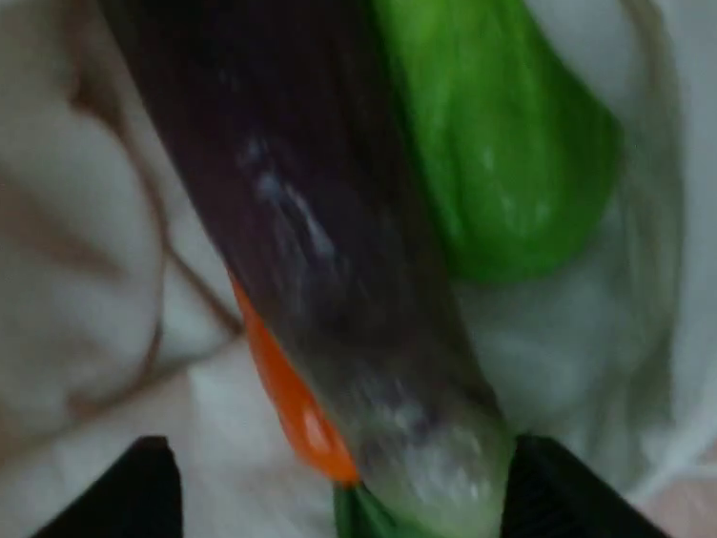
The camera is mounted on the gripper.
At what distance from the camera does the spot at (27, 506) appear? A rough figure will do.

about 19 cm

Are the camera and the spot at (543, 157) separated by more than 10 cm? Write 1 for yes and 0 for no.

1

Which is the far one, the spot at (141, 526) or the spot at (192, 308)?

the spot at (192, 308)

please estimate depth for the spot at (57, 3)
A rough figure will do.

about 18 cm

